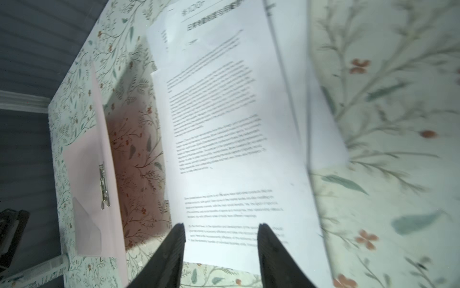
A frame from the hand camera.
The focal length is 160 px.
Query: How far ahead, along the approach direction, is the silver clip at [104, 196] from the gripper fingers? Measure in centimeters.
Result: About 22.0 cm.
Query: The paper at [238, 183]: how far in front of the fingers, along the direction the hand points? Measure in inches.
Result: 3.8 in forward.
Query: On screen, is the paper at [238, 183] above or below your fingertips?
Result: In the image, the paper at [238, 183] is above the fingertips.
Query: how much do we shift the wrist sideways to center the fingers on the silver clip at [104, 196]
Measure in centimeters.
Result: 26.8 cm to the left, roughly.
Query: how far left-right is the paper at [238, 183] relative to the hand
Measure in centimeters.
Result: About 2.3 cm to the right, I think.
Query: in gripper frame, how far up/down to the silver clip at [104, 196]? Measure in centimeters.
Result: It's 18.8 cm down.
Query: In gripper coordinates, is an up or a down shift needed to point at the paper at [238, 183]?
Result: You'd move down.
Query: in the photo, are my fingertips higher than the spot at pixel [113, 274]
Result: Yes.
